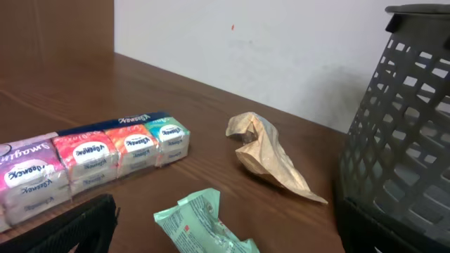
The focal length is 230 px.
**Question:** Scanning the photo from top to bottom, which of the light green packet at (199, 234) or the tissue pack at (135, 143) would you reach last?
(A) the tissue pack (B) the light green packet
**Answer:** B

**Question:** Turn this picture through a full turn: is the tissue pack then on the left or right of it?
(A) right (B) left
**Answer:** B

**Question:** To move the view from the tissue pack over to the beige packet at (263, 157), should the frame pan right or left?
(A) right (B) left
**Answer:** A

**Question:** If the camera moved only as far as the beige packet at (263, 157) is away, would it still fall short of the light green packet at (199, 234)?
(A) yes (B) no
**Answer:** B

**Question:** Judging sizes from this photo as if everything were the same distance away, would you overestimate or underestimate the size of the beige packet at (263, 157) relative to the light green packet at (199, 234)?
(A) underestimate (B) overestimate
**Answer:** A

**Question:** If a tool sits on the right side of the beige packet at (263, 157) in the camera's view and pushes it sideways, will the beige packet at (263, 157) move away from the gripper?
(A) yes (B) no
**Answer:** B

